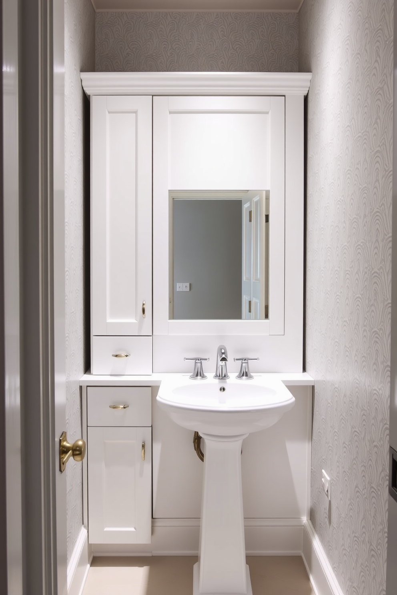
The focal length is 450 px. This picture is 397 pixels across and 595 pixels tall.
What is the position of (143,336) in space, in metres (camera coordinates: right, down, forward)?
(-0.25, 0.18, 2.08)

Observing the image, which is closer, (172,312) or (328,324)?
(328,324)

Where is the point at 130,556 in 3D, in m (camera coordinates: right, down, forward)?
(-0.31, 1.19, 2.06)

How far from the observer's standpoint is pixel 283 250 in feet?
6.85

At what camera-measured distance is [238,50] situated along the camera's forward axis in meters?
2.28

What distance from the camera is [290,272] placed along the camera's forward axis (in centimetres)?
209

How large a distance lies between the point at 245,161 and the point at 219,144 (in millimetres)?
143

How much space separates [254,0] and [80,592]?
8.98ft

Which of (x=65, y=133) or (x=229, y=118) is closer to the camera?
(x=65, y=133)

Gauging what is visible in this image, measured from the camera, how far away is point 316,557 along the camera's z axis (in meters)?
1.81

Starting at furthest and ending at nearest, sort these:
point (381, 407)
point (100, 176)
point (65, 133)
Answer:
point (100, 176) > point (65, 133) > point (381, 407)

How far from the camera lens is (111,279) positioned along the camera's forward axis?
6.77 feet

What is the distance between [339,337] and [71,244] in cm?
109

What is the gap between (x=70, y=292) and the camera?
1800 millimetres

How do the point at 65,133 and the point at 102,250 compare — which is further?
the point at 102,250

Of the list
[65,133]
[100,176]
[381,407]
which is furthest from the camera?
[100,176]

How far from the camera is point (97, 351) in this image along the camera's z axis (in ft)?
6.79

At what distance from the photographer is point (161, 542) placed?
207cm

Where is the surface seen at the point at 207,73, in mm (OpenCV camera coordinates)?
(39, -980, 1973)

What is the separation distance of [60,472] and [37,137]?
0.53 meters

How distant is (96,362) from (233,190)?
101cm

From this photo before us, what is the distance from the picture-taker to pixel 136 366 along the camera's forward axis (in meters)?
2.09

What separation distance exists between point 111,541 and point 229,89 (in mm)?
2078
